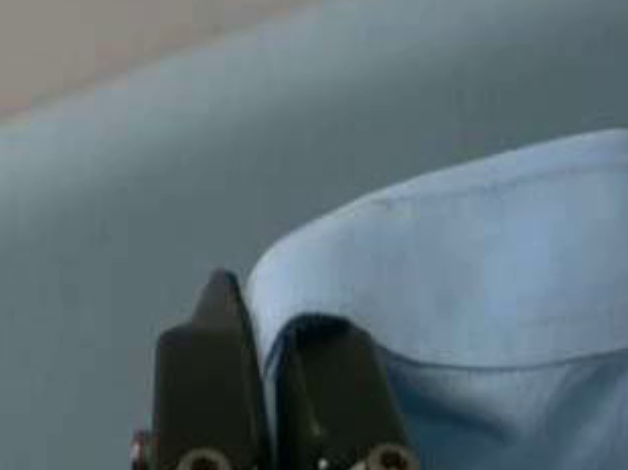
What's the camera depth reading for the spot at 134,114, in inches? Answer in JSON.
=> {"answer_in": 18.6}
How much distance separates the camera from the spot at 88,114, in inches? Answer in JSON.
=> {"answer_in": 18.6}
Estimate depth: the spot at 345,181. Use inches. Answer in JSON.
=> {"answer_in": 19.5}
What's the distance from my viewpoint to the spot at 67,165, in inches? Answer in JSON.
=> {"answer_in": 18.1}
How far away does the spot at 327,124 sit from the point where this was shot, in inches? Answer in JSON.
=> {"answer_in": 19.1}
